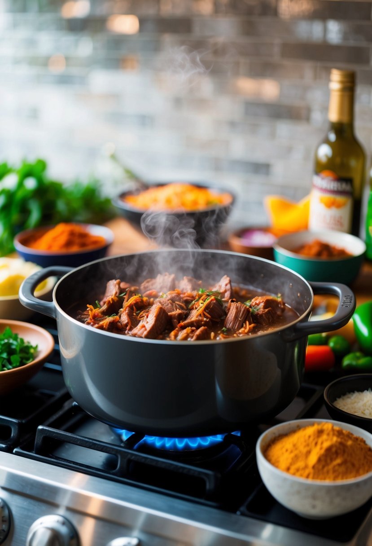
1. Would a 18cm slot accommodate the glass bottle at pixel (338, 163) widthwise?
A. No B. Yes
B.
